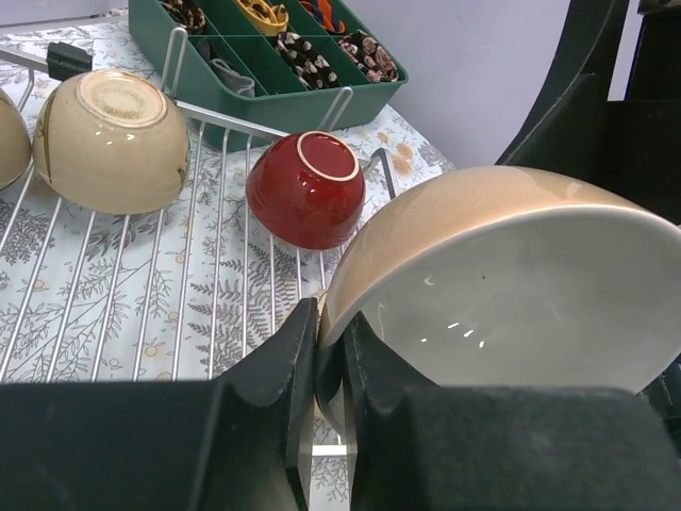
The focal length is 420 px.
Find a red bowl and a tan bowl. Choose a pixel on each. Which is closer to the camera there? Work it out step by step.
Red bowl: at (305, 183), depth ≈ 34.9 cm
Tan bowl: at (110, 138), depth ≈ 28.5 cm
Depths: 28.5 < 34.9
Closer to the camera: tan bowl
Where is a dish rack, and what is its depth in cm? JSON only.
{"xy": [206, 117], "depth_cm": 39.0}
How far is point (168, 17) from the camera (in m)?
0.412
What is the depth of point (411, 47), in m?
0.661
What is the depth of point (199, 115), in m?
0.388
